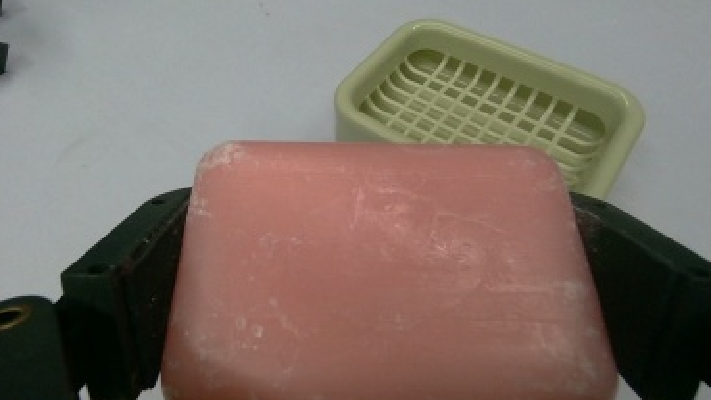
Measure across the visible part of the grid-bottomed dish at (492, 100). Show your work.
True span ~ 12.5 cm
Edges: (352, 72), (637, 136)
Apparent span = sqrt((637 - 352)**2 + (136 - 72)**2) = 292 px
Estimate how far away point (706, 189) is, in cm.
18.9
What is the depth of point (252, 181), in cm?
8.0
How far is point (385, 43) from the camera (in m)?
0.213
